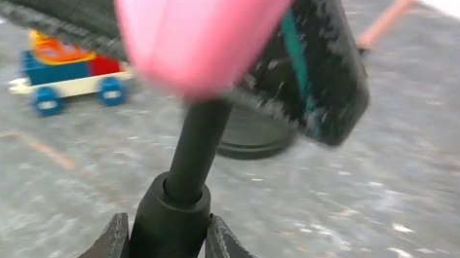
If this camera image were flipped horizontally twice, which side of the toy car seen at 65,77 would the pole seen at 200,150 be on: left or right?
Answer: Right
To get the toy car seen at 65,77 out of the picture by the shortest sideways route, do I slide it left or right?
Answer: Left
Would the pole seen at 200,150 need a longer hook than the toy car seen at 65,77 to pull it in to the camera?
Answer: No
